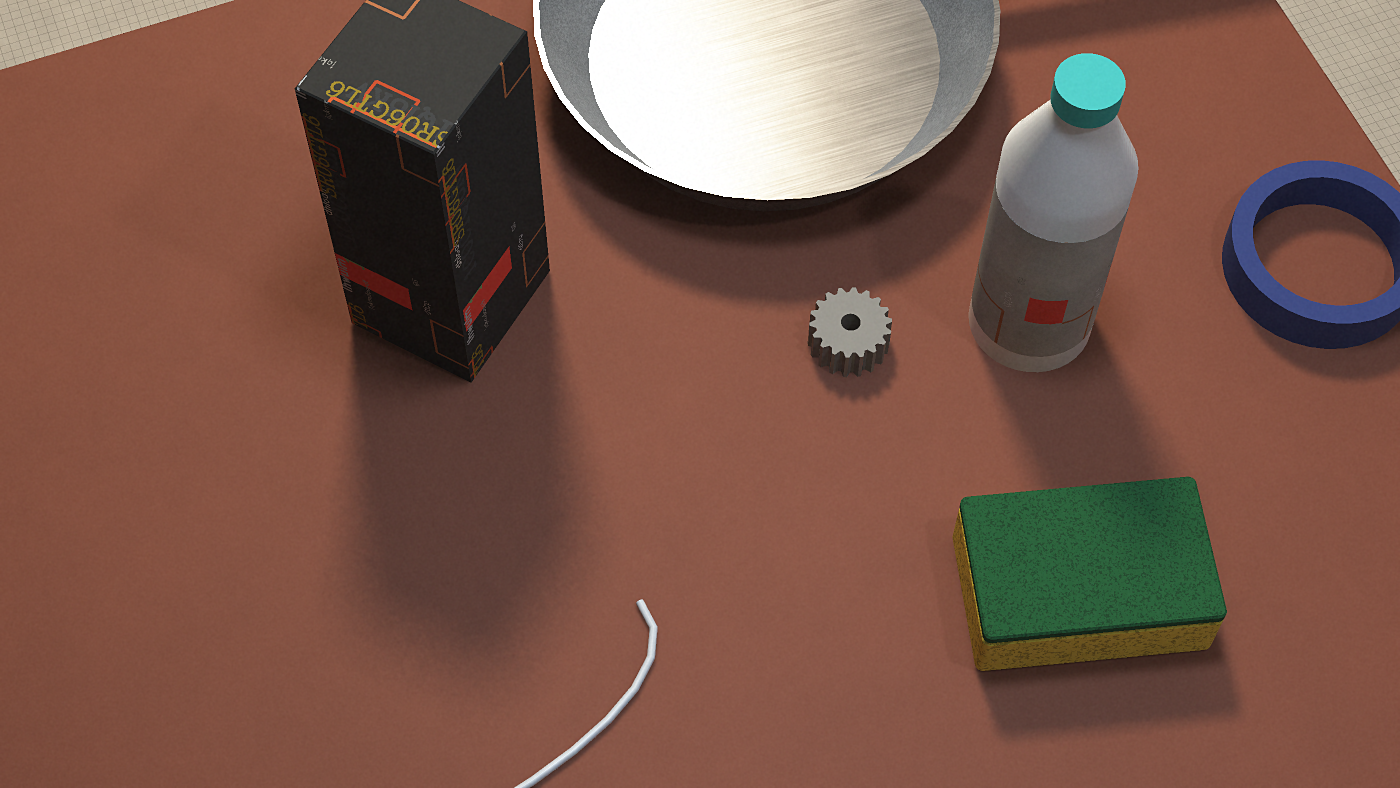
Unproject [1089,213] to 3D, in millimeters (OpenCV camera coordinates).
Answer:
(171, -79, 996)

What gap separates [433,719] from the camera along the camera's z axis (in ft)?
3.353

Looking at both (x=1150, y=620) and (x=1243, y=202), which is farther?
(x=1243, y=202)

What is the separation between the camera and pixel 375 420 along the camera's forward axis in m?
1.098

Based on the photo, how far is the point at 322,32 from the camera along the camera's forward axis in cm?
121.4

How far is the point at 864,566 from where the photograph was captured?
41.76 inches

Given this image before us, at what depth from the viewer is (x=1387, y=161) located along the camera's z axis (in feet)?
7.594

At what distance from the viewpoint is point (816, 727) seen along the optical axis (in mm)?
1021

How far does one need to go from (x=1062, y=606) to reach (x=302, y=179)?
44.7 cm

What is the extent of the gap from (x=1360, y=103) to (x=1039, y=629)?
1.504 m

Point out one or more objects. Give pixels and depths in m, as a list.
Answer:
- gear [849, 332]: 1.102 m
- box [429, 175]: 0.959 m

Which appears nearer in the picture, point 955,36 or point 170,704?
point 170,704

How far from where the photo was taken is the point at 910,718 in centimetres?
102.4

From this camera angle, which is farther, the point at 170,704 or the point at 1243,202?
the point at 1243,202

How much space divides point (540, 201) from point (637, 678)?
232 millimetres

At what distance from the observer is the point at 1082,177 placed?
3.230ft

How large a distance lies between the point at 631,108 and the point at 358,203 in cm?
21.7

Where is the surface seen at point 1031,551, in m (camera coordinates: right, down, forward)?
(0.149, 0.071, 1.022)
